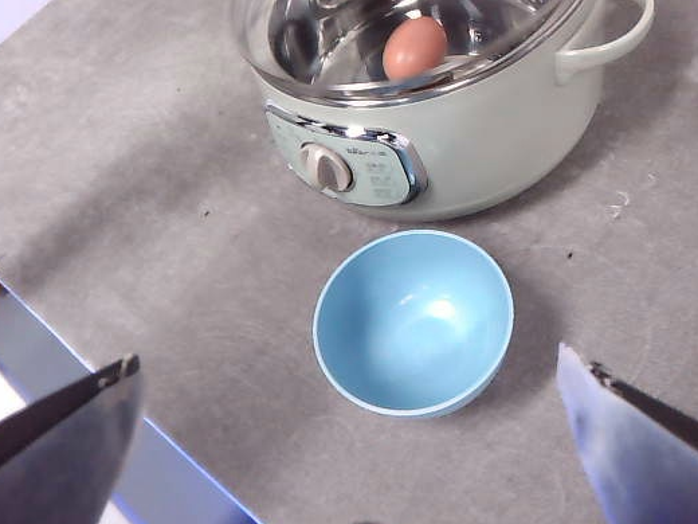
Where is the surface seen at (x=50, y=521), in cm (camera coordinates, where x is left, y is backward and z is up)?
(4.7, -9.7, -4.1)

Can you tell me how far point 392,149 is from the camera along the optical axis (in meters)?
0.362

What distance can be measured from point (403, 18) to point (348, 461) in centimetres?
34.4

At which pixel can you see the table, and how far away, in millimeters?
(161, 203), 552 millimeters

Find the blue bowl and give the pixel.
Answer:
(414,321)

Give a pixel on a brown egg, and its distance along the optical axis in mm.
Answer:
(414, 47), 435 mm

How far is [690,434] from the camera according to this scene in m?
0.096

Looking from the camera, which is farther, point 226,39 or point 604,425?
point 226,39

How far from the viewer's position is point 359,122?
0.360 m

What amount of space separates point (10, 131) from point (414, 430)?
0.575m

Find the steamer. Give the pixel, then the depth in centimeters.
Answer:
(455, 122), 35.1 centimeters

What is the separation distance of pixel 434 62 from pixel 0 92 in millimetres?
564

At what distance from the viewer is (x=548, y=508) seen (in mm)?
333

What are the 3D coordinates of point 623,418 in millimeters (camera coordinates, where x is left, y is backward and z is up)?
(-49, -108, -28)

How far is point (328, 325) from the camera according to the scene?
389 mm

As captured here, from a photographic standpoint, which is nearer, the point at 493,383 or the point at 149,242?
the point at 493,383

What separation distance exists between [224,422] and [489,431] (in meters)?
0.178

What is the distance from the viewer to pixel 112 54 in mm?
706

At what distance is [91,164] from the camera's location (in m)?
0.610

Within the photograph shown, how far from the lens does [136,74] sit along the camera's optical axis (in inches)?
26.41
